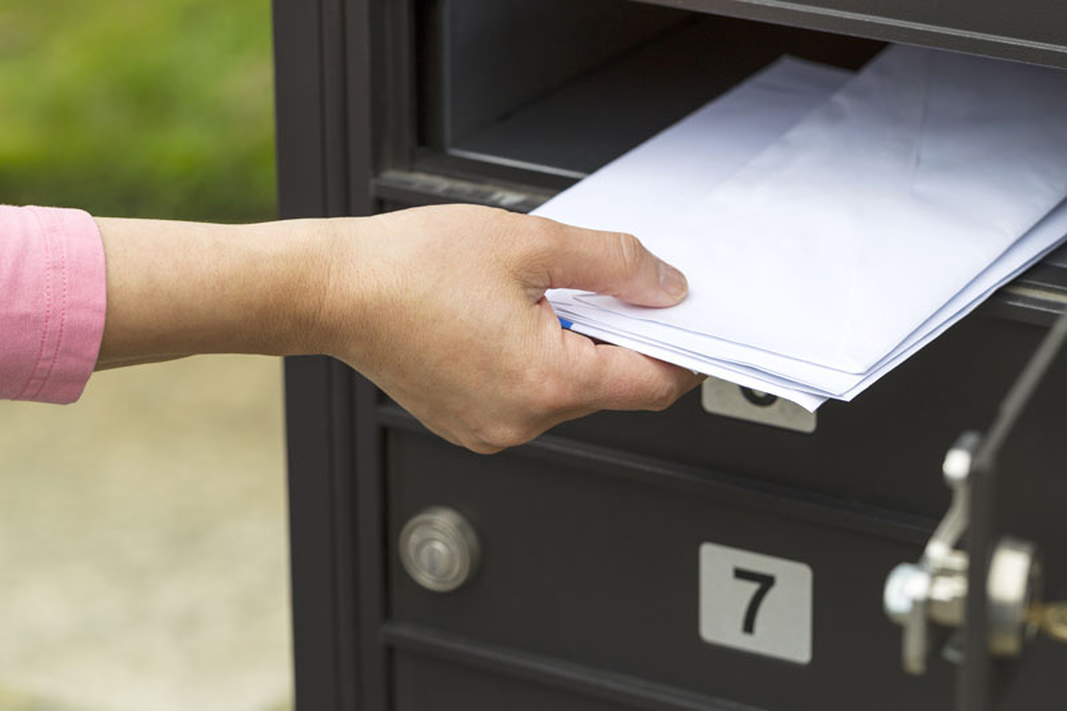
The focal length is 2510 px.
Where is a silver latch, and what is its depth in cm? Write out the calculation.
Pixel: (950, 576)
Endpoints: (923, 672), (979, 438)
Size in the image = √((979 - 923)² + (672 - 438)²) = 241 px
Real size ≈ 5.5 cm
Depth = focal length · real size / size in the image = 2510 · 5.5 / 241 = 57.3 cm
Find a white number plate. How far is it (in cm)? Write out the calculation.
Pixel: (755, 603)
Endpoints: (700, 560), (810, 644)
Size in the image = √((810 - 700)² + (644 - 560)²) = 138 px
Real size ≈ 4.6 cm
Depth = focal length · real size / size in the image = 2510 · 4.6 / 138 = 83.7 cm
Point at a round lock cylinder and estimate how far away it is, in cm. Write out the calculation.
Pixel: (1012, 595)
Endpoints: (1006, 655), (1016, 539)
Size in the image = √((1016 - 1006)² + (655 - 539)²) = 116 px
Real size ≈ 2.6 cm
Depth = focal length · real size / size in the image = 2510 · 2.6 / 116 = 56.3 cm
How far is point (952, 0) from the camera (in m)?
0.72
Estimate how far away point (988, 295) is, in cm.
74.8
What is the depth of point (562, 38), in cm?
92.3
